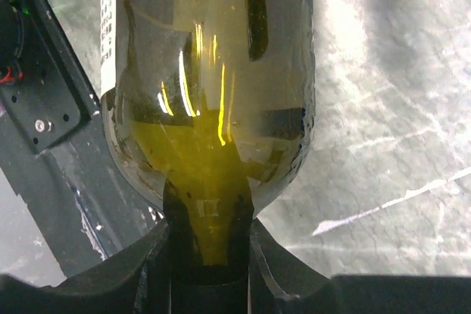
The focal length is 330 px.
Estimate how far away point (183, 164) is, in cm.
9.5
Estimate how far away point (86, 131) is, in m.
0.271
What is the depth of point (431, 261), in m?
0.207
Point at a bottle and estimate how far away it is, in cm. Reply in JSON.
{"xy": [209, 64], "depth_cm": 8.6}
